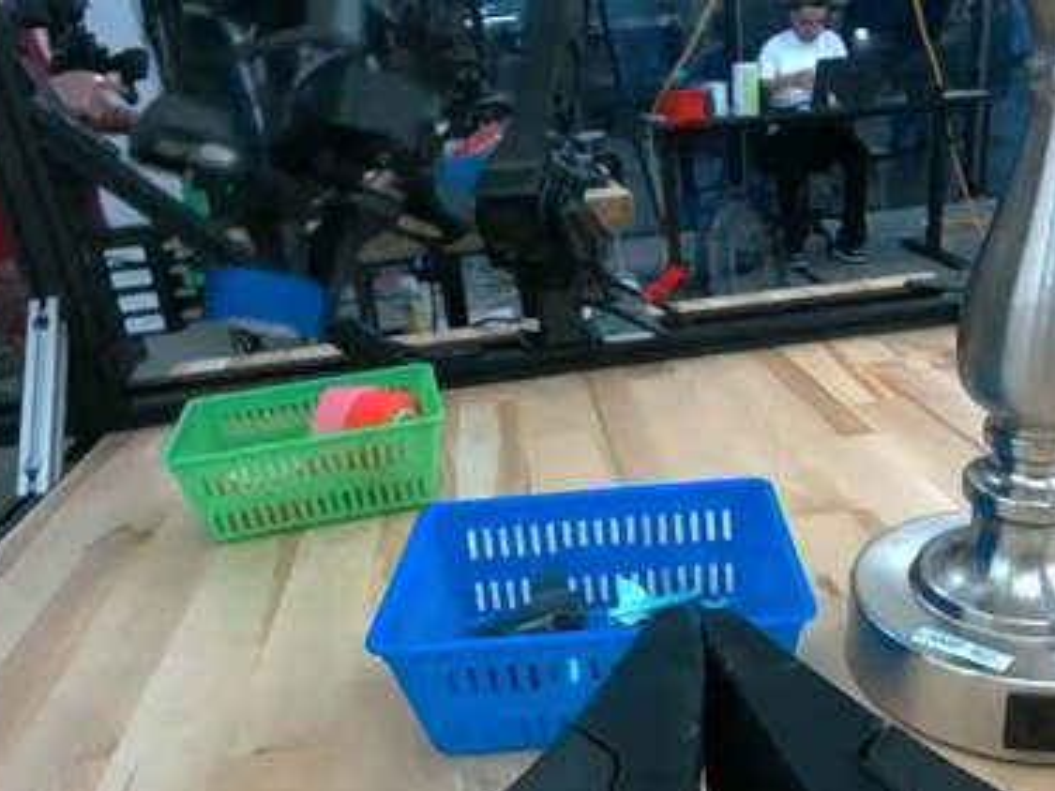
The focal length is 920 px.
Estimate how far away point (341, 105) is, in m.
0.455
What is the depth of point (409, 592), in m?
0.357
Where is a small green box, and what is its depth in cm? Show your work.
Position in the image: (274, 479)
Opposite edges: (175, 475), (436, 434)
Size in the image = √((436 - 175)² + (475 - 434)²) = 264 px
Actual size ≈ 14.2 cm
Depth = focal length · actual size / size in the image = 920 · 14.2 / 264 = 49.5 cm
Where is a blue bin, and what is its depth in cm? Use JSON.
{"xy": [693, 536], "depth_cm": 40.7}
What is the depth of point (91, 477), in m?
0.630
